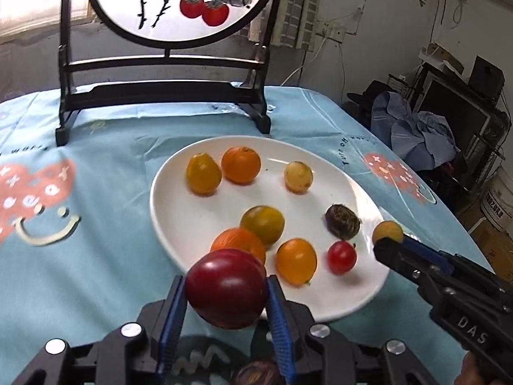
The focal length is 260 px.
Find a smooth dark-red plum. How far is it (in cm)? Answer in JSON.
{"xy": [227, 288], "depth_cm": 10.8}
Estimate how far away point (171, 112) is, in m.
0.432
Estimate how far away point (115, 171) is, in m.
0.292
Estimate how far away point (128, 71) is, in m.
0.858
